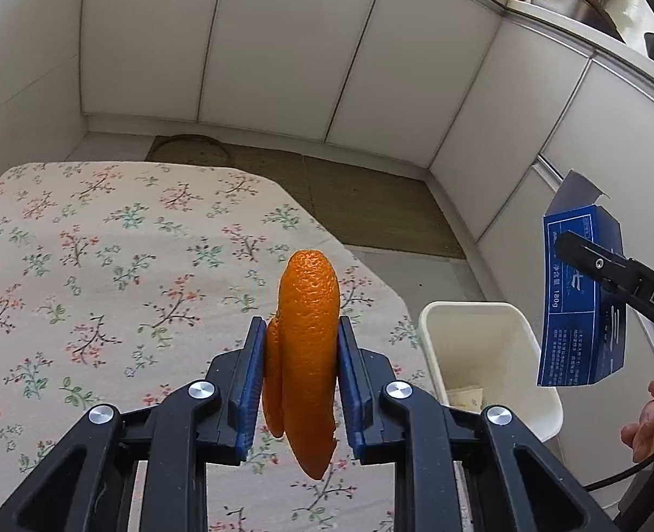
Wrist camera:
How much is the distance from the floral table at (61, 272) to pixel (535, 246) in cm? 89.8 centimeters
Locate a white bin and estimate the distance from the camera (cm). (481, 342), 51.1 centimeters
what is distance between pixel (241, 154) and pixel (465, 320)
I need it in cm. 82.5 centimeters
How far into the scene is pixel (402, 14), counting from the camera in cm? 71.5 centimeters
